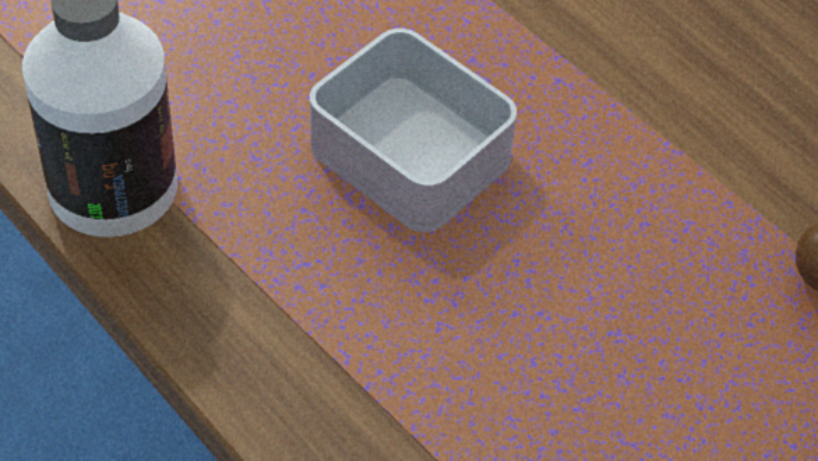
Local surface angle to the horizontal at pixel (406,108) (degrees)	0
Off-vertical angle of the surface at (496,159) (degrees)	0
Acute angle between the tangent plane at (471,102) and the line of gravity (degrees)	0
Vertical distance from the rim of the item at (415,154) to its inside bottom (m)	0.038
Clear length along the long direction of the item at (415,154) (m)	0.087
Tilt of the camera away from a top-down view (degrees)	36
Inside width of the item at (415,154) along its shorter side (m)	0.073
